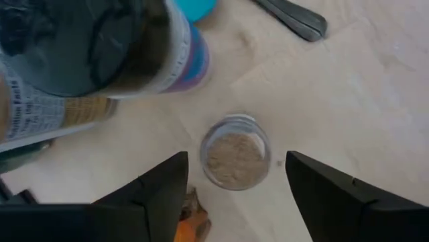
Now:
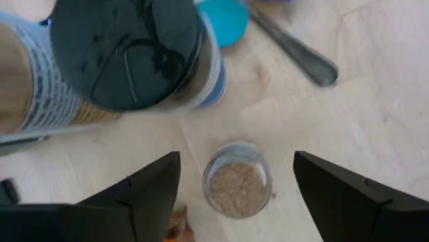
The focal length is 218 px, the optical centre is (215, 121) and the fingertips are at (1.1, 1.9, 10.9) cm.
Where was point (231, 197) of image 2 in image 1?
[230, 169]
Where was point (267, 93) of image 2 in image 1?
[256, 59]
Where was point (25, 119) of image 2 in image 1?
[9, 126]
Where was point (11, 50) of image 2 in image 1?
out of view
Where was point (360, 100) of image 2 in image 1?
[356, 49]
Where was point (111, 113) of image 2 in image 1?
[103, 108]
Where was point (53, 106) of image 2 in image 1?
[37, 109]
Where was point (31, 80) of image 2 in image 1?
[4, 85]
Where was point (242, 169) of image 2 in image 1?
[237, 140]
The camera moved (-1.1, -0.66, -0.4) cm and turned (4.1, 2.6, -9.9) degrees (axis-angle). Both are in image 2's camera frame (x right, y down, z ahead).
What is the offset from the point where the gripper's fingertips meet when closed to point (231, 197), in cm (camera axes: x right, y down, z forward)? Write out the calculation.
In image 1: (230, 169)
Lens distortion: small
With the camera's turn undone = (230, 169) rotated by (-4.1, -2.6, 9.9) degrees = (210, 187)
Shift in x = 210 - 231 = -21 px
Pixels from centre = 210 - 215 = -5 px
Depth = (focal length × move right - pixels from centre × move ahead) / shift = (218 × (-1.1) - (-5) × (-0.4)) / (-21) = (-239.8 - 2) / (-21) = -241.8 / (-21) = 11.5 cm
Right of the camera = (x - centre x) × depth / focal length = (231 - 215) × 11.5 / 218 = 0.8 cm
Down from the camera = (y - centre y) × depth / focal length = (197 - 121) × 11.5 / 218 = 4.0 cm
Offset = (right, down, depth) - fingertips = (0.8, 4.0, 11.5) - (1.1, 1.9, 10.9) = (-0.3, 2.1, 0.6) cm
Would closing now pinch that exact spot? no
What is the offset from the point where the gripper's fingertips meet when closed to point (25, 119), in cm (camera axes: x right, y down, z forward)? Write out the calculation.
In image 1: (9, 126)
Lens distortion: small
With the camera's turn undone = (9, 126) rotated by (-4.1, -2.6, 9.9) degrees = (-9, 104)
Shift in x = -9 - 25 = -34 px
Pixels from centre = -9 - 215 = -224 px
Depth = (focal length × move right - pixels from centre × move ahead) / shift = (218 × (-1.1) - (-224) × (-0.4)) / (-34) = (-239.8 - 89.6) / (-34) = -329.4 / (-34) = 9.7 cm
Right of the camera = (x - centre x) × depth / focal length = (25 - 215) × 9.7 / 218 = -8.5 cm
Down from the camera = (y - centre y) × depth / focal length = (119 - 121) × 9.7 / 218 = -0.1 cm
Offset = (right, down, depth) - fingertips = (-8.5, -0.1, 9.7) - (1.1, 1.9, 10.9) = (-9.6, -2.0, -1.2) cm
Would closing now pinch that exact spot? no
